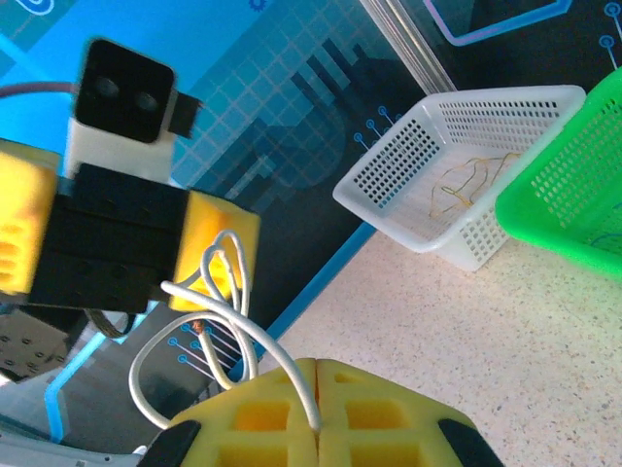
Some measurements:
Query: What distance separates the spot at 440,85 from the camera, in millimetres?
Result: Around 764 mm
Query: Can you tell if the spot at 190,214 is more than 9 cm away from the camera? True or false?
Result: True
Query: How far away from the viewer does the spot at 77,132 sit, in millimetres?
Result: Around 178 mm
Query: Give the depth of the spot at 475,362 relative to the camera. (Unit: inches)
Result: Around 16.2 in
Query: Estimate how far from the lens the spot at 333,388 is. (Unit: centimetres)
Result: Around 7.5 cm
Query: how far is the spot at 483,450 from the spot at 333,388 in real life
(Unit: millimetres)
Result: Around 28 mm
